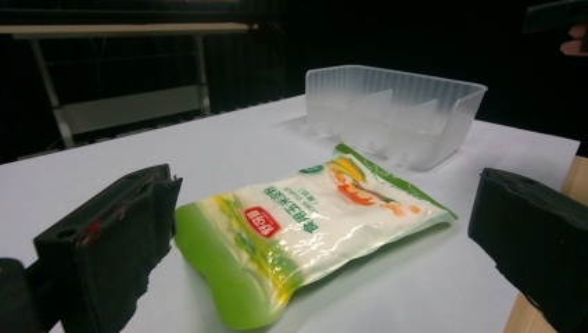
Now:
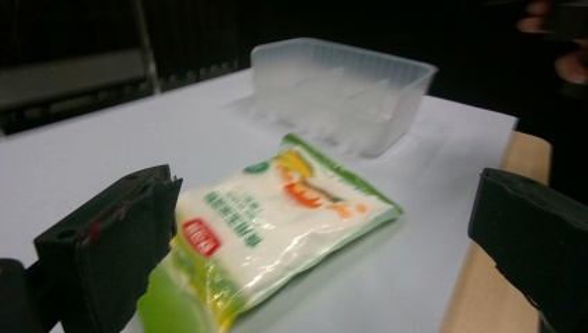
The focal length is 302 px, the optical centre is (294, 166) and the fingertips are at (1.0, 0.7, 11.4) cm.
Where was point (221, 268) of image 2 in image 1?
[281, 248]
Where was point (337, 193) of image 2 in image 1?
[390, 195]
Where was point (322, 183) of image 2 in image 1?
[374, 187]
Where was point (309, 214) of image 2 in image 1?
[364, 210]
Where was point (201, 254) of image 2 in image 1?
[262, 235]
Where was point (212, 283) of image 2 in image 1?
[272, 260]
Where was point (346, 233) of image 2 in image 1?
[400, 230]
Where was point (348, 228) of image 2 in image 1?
[403, 225]
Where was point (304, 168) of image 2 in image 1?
[357, 173]
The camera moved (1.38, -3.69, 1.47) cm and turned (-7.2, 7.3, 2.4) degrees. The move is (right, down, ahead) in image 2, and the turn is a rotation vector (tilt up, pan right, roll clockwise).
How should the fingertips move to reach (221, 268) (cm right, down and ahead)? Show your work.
In image 1: (281, 248)
Lens distortion: small
With the camera's turn undone = (281, 248) rotated by (7.2, -7.3, -2.4) degrees = (245, 210)
Disparity in y = 210 - 268 = -58 px
Pixels from centre = 210 - 166 = 44 px
Depth = (focal length × move down - pixels from centre × move ahead) / disparity = (302 × (-3.69) - 44 × 1.47) / (-58) = (-1114.38 - 64.68) / (-58) = -1179.06 / (-58) = 20.3 cm
Right of the camera = (x - centre x) × depth / focal length = (221 - 294) × 20.3 / 302 = -4.9 cm
Down from the camera = (y - centre y) × depth / focal length = (268 - 166) × 20.3 / 302 = 6.9 cm
Offset = (right, down, depth) - fingertips = (-4.9, 6.9, 20.3) - (1.0, 0.7, 11.4) = (-5.9, 6.2, 8.9) cm
Between the fingers? no
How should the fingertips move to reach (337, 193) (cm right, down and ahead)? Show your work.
In image 1: (390, 195)
Lens distortion: small
With the camera's turn undone = (390, 195) rotated by (7.2, -7.3, -2.4) degrees = (349, 153)
Disparity in y = 153 - 193 = -40 px
Pixels from centre = 153 - 166 = -13 px
Depth = (focal length × move down - pixels from centre × move ahead) / disparity = (302 × (-3.69) - (-13) × 1.47) / (-40) = (-1114.38 - (-19.11)) / (-40) = -1095.27 / (-40) = 27.4 cm
Right of the camera = (x - centre x) × depth / focal length = (337 - 294) × 27.4 / 302 = 3.9 cm
Down from the camera = (y - centre y) × depth / focal length = (193 - 166) × 27.4 / 302 = 2.4 cm
Offset = (right, down, depth) - fingertips = (3.9, 2.4, 27.4) - (1.0, 0.7, 11.4) = (2.9, 1.7, 16.0) cm
Between the fingers? no
